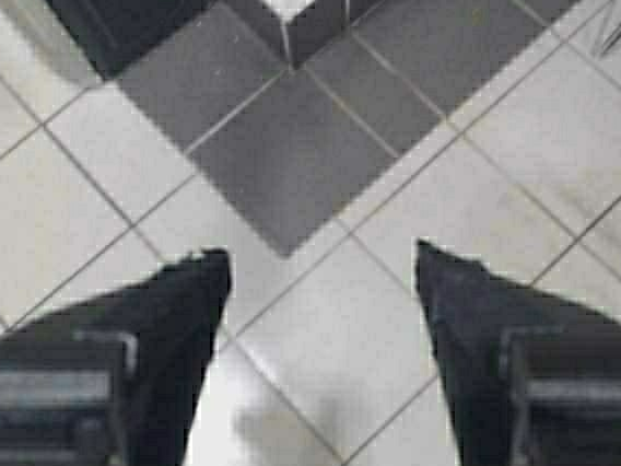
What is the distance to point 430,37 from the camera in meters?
1.37

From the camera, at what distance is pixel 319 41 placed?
4.311 feet

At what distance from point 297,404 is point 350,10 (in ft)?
2.36

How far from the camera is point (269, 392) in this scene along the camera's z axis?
1.21 metres

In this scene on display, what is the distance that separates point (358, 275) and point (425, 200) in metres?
0.19

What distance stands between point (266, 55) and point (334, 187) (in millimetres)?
302

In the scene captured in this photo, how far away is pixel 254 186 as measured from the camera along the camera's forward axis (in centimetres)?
131.1

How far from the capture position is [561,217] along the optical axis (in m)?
1.26

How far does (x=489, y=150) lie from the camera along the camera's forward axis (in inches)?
51.35

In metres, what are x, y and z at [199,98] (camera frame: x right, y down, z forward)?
(-0.214, -0.259, 1.365)

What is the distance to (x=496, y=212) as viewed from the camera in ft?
4.17

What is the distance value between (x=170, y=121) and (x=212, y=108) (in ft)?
0.28

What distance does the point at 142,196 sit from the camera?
1.32 metres

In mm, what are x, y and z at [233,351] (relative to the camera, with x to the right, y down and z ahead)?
(-134, 207, 1234)

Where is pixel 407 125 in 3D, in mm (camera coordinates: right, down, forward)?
(183, -205, 1326)

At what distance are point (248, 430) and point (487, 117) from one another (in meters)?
0.72

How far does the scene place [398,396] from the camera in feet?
3.92

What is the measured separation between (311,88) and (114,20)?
1.235 feet
